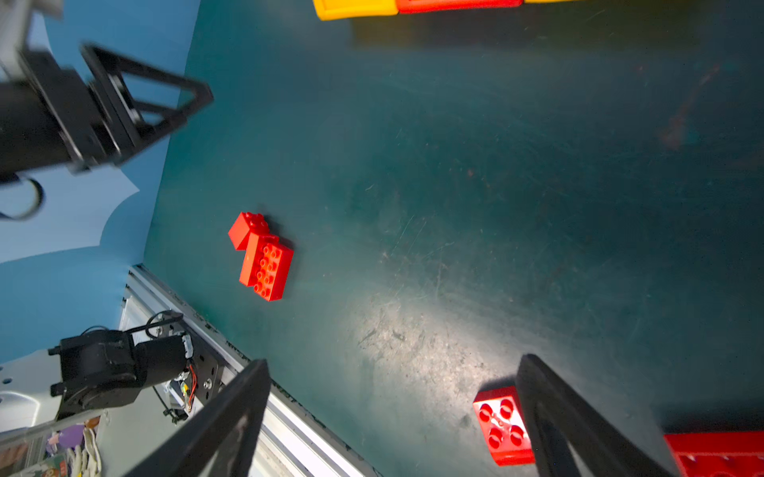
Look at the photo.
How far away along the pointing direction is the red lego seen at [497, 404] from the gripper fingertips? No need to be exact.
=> Roughly 2 inches ahead of the tips.
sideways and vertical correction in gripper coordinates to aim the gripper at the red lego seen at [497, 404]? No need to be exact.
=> You'd move 3 inches to the right and 5 inches down.
